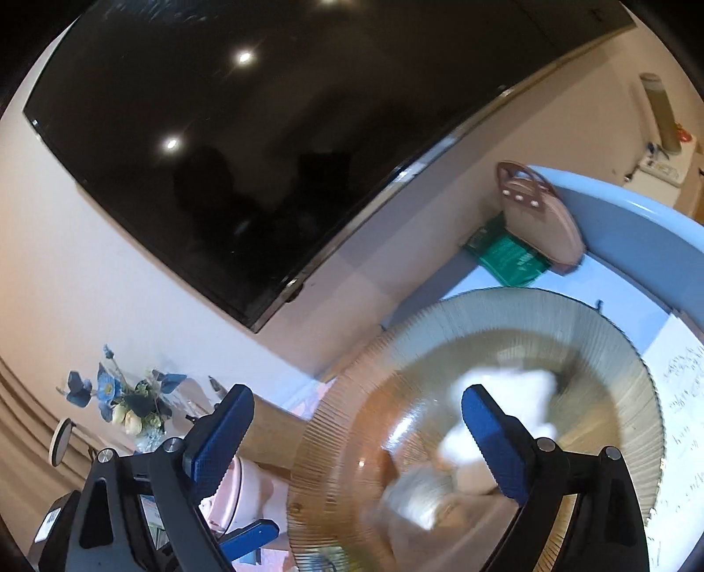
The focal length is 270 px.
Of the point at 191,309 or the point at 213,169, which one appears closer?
the point at 213,169

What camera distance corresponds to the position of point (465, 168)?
31.8cm

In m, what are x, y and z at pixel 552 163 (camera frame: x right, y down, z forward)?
(0.334, -0.250, 0.314)

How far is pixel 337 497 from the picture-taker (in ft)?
0.69

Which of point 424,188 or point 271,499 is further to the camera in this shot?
point 424,188

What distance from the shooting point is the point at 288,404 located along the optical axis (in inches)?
18.29

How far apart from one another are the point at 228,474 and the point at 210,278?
7.25 inches

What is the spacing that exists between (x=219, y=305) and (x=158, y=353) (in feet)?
0.88

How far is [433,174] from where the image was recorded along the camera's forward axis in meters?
0.32

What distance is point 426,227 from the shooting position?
358 mm

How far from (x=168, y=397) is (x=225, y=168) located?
1.638 feet

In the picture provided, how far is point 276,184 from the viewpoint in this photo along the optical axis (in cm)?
20.8

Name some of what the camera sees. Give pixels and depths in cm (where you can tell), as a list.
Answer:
- flower vase (128, 396)
- white plush toy (505, 396)
- blurred clear plastic packet (418, 497)
- ribbed amber glass plate (484, 308)
- dark TV (263, 131): 18.1 cm

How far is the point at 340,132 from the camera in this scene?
0.630ft

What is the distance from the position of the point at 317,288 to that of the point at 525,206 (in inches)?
11.36

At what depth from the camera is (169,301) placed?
0.35 m

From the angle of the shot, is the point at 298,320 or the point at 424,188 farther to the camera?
the point at 298,320

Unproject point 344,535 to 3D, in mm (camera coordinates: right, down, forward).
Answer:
(-9, 192, 173)
